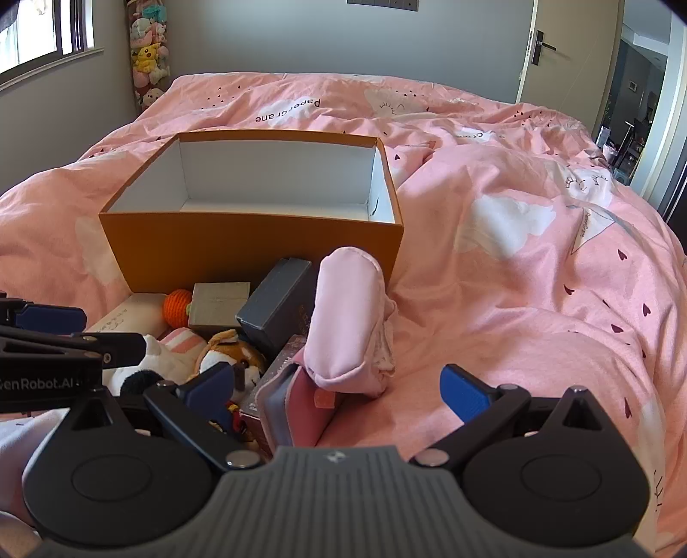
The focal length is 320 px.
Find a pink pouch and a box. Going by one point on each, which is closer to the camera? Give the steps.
Pink pouch: at (347, 355), depth ≈ 18.0 cm
Box: at (163, 223), depth ≈ 25.7 cm
Compare the depths: 18.0 < 25.7
Answer: pink pouch
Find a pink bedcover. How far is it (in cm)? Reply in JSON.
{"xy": [535, 274], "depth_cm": 30.5}
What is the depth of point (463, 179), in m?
0.433
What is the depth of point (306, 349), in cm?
19.1
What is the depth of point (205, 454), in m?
0.056
